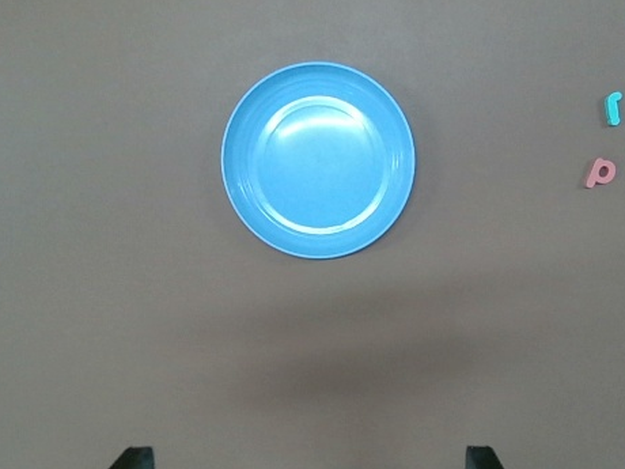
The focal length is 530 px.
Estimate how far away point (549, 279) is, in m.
0.581
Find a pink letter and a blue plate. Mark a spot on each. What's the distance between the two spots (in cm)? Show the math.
Pink letter: pixel (602, 174), depth ~ 55.8 cm
Blue plate: pixel (318, 161), depth ~ 55.5 cm
Gap in the image plane ~ 30.2 cm
Depth gap = 55.8 - 55.5 = 0.3 cm
Straight-line distance = sqrt(gap in the image plane**2 + depth gap**2) = sqrt(30.2**2 + 0.3**2) = 30.2 cm
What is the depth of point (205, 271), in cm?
58.6
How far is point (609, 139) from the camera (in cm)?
55.2
